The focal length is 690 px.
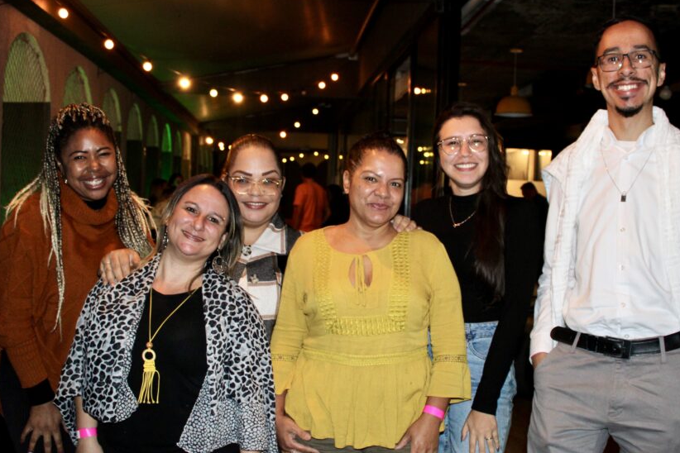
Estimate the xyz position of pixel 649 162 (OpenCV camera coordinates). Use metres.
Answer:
(0.99, -0.20, 2.18)

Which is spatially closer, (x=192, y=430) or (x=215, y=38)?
(x=192, y=430)

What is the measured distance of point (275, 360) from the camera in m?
2.30

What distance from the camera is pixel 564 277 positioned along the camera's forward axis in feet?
7.62

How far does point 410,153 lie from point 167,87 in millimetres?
9583

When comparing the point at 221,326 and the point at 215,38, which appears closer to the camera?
the point at 221,326

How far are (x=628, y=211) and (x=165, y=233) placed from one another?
149 cm

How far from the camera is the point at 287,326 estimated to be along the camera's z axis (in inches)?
91.4

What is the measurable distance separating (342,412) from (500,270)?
702 millimetres

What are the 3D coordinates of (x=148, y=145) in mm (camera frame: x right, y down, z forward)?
(-4756, -2021, 17453)

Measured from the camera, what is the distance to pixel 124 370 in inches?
80.2

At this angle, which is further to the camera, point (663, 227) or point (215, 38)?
point (215, 38)

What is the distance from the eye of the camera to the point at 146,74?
1306 centimetres

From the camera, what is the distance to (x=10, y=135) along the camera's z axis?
843 centimetres

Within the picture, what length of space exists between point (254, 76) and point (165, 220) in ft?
40.4

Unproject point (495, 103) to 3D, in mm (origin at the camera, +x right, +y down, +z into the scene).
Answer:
(3600, -2848, 16018)

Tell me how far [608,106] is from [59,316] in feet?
6.79

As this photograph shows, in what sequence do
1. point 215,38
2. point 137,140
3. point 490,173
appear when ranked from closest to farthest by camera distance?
point 490,173 → point 215,38 → point 137,140

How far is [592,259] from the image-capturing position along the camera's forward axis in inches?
87.7

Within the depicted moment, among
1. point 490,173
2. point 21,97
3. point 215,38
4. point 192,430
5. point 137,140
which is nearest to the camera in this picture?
point 192,430

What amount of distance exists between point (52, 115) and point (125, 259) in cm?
760

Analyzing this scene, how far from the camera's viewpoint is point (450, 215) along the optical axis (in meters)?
2.49

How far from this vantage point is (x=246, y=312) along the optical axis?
213 centimetres
